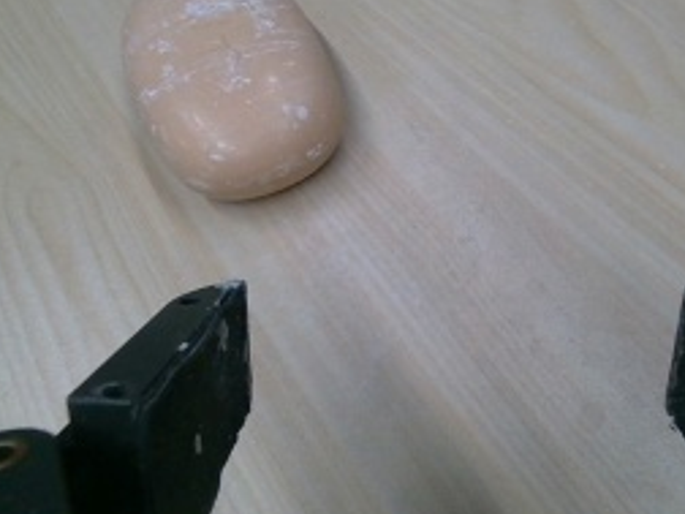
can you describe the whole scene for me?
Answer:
a smooth, rounded, peach-coloured object with white scuffs or flakes on it sits on a pale wood-grain surface, partly cut off by the top of the photo. the black gripper fingers show at the lower left and the right edge. the rest of the surface in view is empty.
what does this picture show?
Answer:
a close view of a peach-coloured, rounded lump with white marks on a light wood-look surface, with black gripper fingers at the edges.
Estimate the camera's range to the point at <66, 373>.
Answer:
16.1 centimetres
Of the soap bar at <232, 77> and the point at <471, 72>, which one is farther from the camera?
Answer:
the point at <471, 72>
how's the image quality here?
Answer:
a bit soft and grainy
